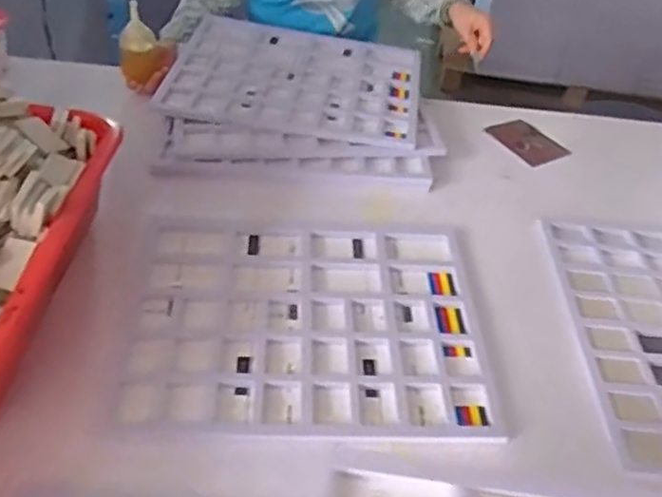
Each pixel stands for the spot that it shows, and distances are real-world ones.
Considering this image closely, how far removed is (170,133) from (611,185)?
2.370ft

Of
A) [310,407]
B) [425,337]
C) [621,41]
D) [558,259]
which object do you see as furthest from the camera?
[621,41]

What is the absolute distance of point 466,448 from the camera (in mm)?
694

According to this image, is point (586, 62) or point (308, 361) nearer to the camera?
point (308, 361)

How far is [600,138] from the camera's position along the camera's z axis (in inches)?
46.50

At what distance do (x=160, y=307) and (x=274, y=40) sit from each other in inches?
25.03

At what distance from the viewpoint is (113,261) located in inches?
33.87

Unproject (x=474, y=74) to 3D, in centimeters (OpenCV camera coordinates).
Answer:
(56.9, -69.0, 261.5)

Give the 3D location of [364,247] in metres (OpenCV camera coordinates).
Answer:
(0.046, -0.001, 0.923)

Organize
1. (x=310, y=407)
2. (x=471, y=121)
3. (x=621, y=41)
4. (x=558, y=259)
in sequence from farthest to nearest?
1. (x=621, y=41)
2. (x=471, y=121)
3. (x=558, y=259)
4. (x=310, y=407)

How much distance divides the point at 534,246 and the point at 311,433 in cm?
43.9

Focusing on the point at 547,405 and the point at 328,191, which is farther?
the point at 328,191

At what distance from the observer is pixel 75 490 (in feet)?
2.063

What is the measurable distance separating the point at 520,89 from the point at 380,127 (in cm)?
175.2

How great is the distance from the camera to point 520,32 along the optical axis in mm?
2487

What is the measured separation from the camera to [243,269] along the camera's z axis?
0.873 meters

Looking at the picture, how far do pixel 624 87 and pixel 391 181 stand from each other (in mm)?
1908

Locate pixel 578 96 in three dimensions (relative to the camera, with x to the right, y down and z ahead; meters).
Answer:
(0.976, -0.599, 2.582)

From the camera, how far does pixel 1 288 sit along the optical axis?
70.3 centimetres

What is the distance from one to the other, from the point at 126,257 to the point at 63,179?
152 millimetres

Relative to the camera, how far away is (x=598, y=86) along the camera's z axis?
2.539 meters

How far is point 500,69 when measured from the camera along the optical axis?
259.0 centimetres

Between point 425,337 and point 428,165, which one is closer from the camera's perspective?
point 425,337
